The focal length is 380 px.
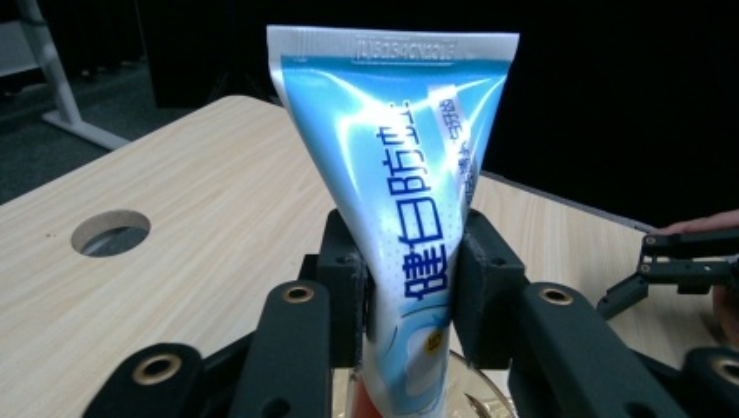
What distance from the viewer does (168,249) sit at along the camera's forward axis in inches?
10.66

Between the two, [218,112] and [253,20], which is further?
[253,20]

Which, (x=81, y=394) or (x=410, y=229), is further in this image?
(x=81, y=394)

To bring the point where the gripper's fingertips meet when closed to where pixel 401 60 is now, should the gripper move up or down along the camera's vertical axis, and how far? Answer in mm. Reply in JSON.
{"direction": "up", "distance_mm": 43}

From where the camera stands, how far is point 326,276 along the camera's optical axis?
0.076 m

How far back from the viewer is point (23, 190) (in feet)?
3.880

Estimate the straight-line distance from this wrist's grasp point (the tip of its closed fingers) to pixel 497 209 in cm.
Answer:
28.4

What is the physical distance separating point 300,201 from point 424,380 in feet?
0.864

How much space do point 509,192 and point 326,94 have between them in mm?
351

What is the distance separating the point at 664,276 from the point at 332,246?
10.95 inches

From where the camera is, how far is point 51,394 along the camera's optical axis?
0.619 feet

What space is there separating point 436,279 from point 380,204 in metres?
0.021

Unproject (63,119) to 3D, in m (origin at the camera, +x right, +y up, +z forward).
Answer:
(-1.164, 0.343, 1.426)

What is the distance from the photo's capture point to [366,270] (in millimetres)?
82

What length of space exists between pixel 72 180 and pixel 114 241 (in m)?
0.080

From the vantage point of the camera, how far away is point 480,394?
0.129 m

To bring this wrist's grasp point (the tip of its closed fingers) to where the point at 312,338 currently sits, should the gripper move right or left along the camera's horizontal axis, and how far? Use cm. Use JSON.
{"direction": "left", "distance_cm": 1.9}

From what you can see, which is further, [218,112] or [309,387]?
[218,112]

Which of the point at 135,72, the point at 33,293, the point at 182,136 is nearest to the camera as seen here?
the point at 33,293

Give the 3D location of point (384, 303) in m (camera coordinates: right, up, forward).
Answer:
(0.003, -0.021, 0.082)

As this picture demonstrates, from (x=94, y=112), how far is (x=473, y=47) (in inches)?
76.35

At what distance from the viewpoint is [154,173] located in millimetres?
334

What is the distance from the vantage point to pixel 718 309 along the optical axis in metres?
0.263

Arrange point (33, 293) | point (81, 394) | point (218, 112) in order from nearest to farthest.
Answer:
point (81, 394), point (33, 293), point (218, 112)

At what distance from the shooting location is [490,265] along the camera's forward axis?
0.074m

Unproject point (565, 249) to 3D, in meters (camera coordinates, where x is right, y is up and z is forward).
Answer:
(0.178, -0.037, 0.342)

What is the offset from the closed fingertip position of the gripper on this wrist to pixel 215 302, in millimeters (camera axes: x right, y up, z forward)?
(-109, -52, 130)
